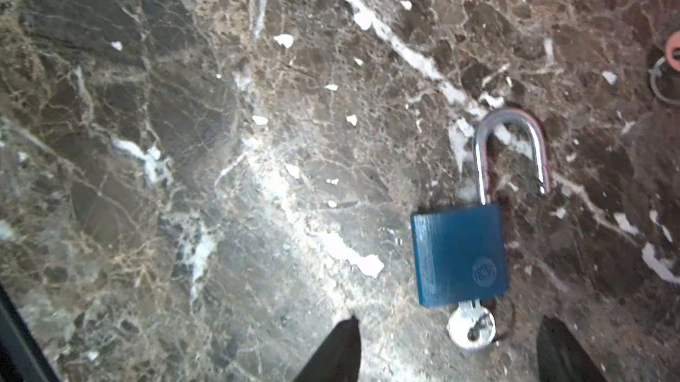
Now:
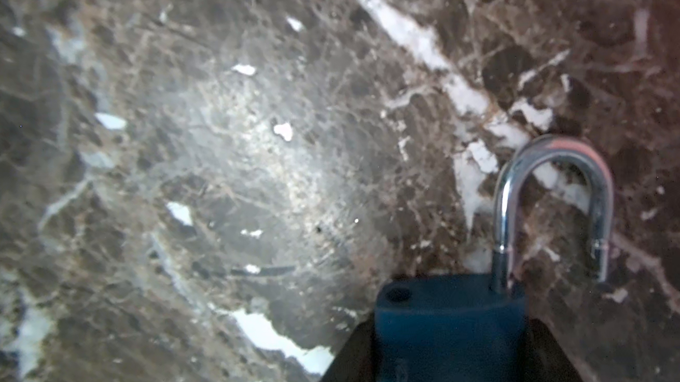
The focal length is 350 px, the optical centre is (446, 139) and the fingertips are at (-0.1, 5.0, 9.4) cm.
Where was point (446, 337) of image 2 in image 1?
[448, 226]
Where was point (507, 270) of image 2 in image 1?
[483, 191]
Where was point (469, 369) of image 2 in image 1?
[469, 249]
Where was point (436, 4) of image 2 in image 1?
[433, 45]
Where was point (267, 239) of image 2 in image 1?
[341, 185]
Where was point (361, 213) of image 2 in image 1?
[395, 165]
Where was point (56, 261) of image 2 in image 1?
[221, 204]
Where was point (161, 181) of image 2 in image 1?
[283, 152]
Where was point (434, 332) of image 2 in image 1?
[440, 223]
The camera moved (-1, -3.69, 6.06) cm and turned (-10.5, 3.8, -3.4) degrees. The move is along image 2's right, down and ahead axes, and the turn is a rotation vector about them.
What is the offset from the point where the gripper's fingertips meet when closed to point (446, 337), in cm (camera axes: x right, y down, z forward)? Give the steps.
Same point in image 1: (448, 226)
Lens distortion: small
Without the rotation = (448, 226) rotated by (10.5, -3.8, 3.4) degrees = (422, 160)
Shift in y = 160 − 337 = -177 px
Pixels from centre = 160 − 139 = 21 px
Depth = (focal length × move down − pixels from centre × move ahead) ÷ shift = (350 × (-3.69) − 21 × 6.06) ÷ (-177) = (-1291.5 − 127.26) ÷ (-177) = -1418.76 ÷ (-177) = 8.0 cm
Right of the camera ≈ 0.0 cm
Down from the camera ≈ 4.2 cm
From the fingertips = (right, down, depth) − fingertips = (0.0, 4.2, 8.0) − (-0.1, 5.0, 9.4) = (0.1, -0.8, -1.4) cm
Between the fingers? maybe
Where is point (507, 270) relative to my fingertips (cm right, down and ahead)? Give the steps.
Same point in image 1: (483, 191)
Lens distortion: small
Without the rotation = (483, 191) rotated by (10.5, -3.8, 3.4) degrees = (458, 128)
Shift in y = 128 − 270 = -142 px
Pixels from centre = 128 − 139 = -11 px
Depth = (focal length × move down − pixels from centre × move ahead) ÷ shift = (350 × (-3.69) − (-11) × 6.06) ÷ (-142) = (-1291.5 − (-66.66)) ÷ (-142) = -1224.84 ÷ (-142) = 8.6 cm
Right of the camera ≈ 1.5 cm
Down from the camera ≈ 3.0 cm
From the fingertips = (right, down, depth) − fingertips = (1.5, 3.0, 8.6) − (-0.1, 5.0, 9.4) = (1.6, -2.0, -0.8) cm
Between the fingers? no
